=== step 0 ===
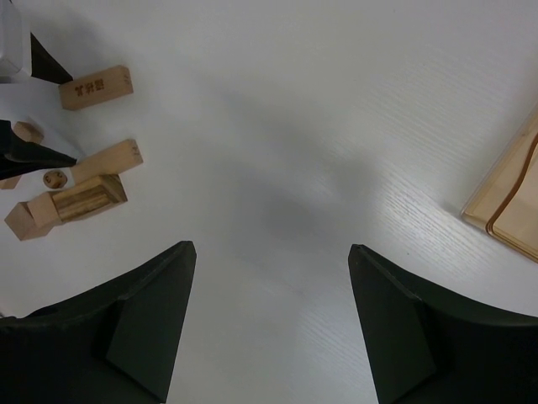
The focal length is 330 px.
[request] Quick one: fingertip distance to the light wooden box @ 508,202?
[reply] 226 millimeters.
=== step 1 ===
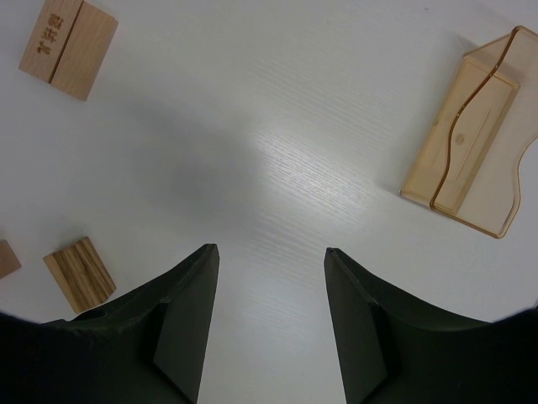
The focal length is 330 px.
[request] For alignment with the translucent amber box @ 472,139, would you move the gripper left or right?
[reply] Right.
